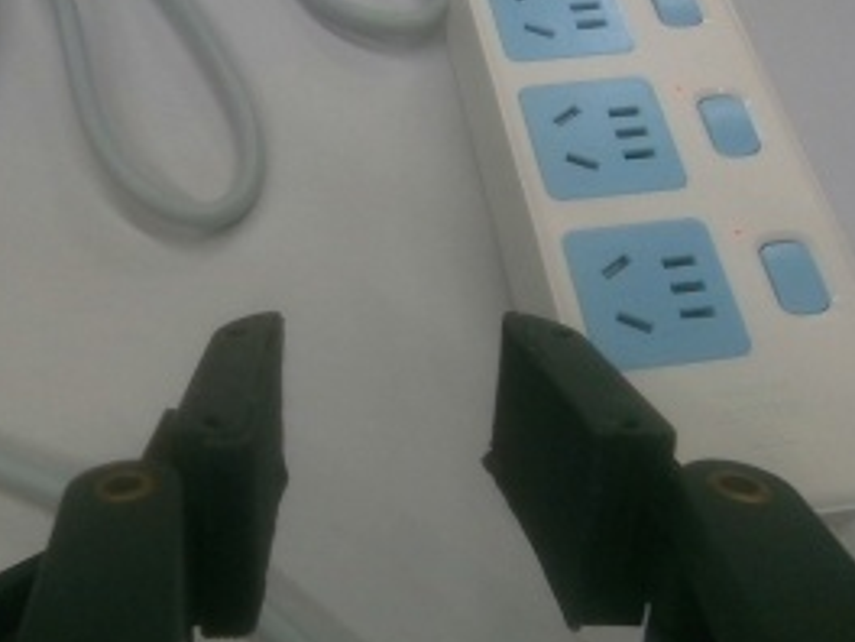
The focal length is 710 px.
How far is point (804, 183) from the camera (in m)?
0.165
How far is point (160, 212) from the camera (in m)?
0.194
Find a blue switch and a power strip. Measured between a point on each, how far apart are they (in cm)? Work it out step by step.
Blue switch: pixel (791, 264), depth ≈ 15.6 cm
Power strip: pixel (675, 248), depth ≈ 15.7 cm
Gap in the image plane ≈ 2.6 cm
Depth gap = 15.7 - 15.6 = 0.1 cm
Total distance = sqrt(gap in the image plane^2 + depth gap^2) = sqrt(2.6^2 + 0.1^2) = 2.6 cm
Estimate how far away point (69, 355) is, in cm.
17.9
